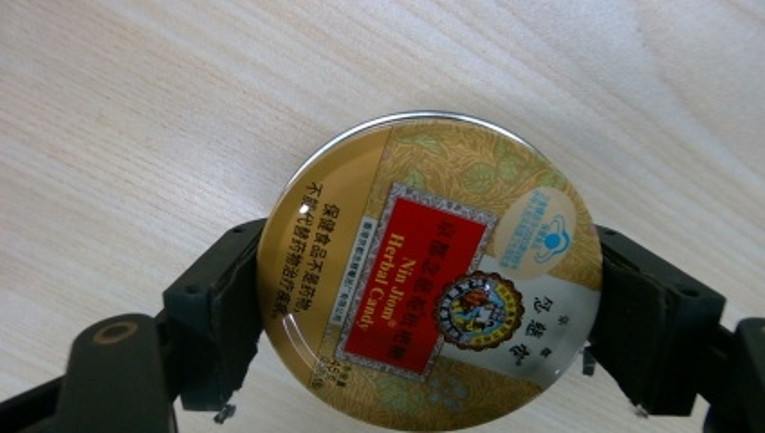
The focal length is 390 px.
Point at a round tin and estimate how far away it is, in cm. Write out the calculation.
Pixel: (428, 253)
Endpoints: (258, 271), (599, 271)
Size in pixels = 599 - 258 = 341 px
True size ~ 6.2 cm
Distance = focal length * true size / size in pixels = 390 * 6.2 / 341 = 7.1 cm
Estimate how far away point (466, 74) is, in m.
0.102
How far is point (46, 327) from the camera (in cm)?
12.6
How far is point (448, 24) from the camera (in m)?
0.099
